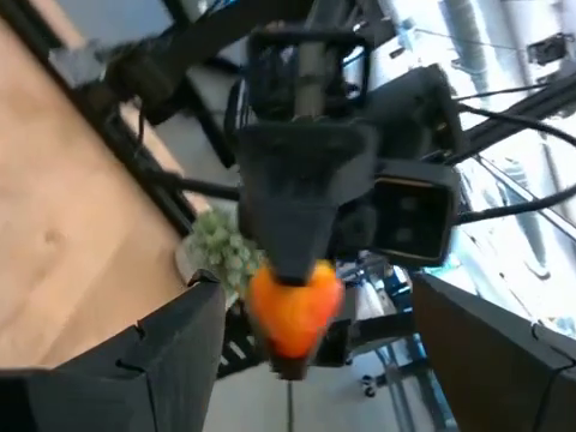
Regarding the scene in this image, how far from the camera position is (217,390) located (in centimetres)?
204.7

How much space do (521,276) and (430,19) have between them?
3.32 m

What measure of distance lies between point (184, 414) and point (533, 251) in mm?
5443

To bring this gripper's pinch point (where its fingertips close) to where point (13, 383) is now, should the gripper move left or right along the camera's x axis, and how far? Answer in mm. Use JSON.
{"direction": "left", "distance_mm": 34}

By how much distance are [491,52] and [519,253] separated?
7.877 ft

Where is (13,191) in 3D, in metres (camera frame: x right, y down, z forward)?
(-0.297, -0.027, 0.411)

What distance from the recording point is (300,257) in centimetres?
12.9

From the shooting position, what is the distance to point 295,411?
266.6 cm

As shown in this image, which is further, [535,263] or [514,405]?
[535,263]

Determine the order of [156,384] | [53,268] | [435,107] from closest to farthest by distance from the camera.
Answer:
1. [156,384]
2. [435,107]
3. [53,268]

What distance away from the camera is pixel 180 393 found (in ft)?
0.24

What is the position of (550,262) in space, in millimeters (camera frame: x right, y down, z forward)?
(3034, 536, 4505)

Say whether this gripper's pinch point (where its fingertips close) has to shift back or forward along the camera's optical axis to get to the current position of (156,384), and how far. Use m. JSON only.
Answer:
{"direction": "back", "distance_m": 0.048}

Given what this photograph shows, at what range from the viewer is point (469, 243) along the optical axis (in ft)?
17.16

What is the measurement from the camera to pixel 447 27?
4576mm

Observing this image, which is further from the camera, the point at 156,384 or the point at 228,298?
the point at 228,298

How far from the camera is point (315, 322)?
0.421ft

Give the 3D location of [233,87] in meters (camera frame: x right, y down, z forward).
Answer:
(-0.177, -0.414, 1.246)

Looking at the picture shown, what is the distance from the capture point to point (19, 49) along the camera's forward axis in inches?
20.69

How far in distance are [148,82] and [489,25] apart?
188.74 inches

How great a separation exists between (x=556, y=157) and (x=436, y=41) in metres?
1.91

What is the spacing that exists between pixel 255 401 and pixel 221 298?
248.0cm

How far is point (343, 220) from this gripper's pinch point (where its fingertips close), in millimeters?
104

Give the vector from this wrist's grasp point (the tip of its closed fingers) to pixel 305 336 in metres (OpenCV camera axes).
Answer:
(-0.003, 0.020, 0.019)

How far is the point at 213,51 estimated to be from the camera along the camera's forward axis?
1.800 feet

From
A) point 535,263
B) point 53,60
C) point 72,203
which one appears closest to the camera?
point 72,203

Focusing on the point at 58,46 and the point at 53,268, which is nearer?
the point at 53,268
